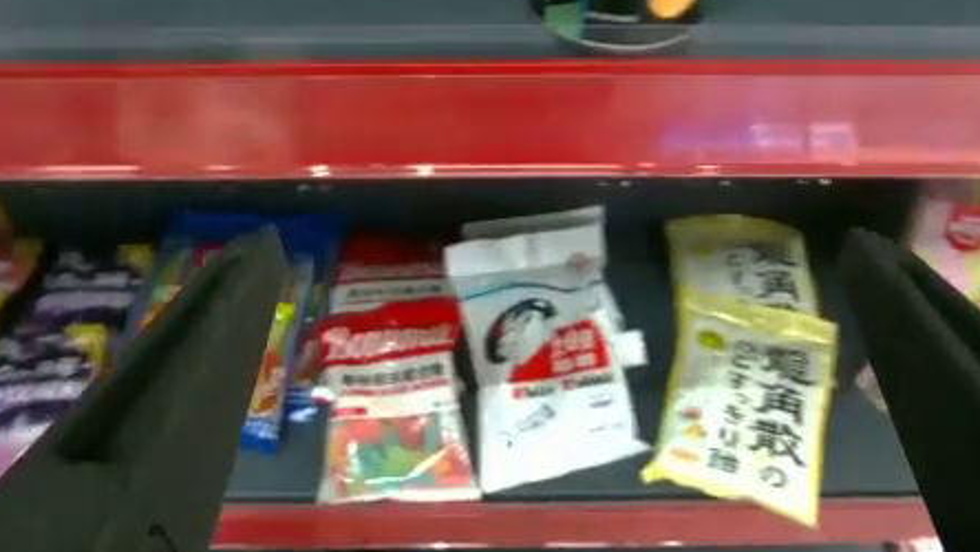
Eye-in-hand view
To drag the yellow packet at (749, 356) toward the middle of the image, which side of it do you hold, right or left?
=> left
Which appears later when sweeping across the photo from right to left, the white packet at (539, 341) or the yellow packet at (749, 356)?
=> the white packet
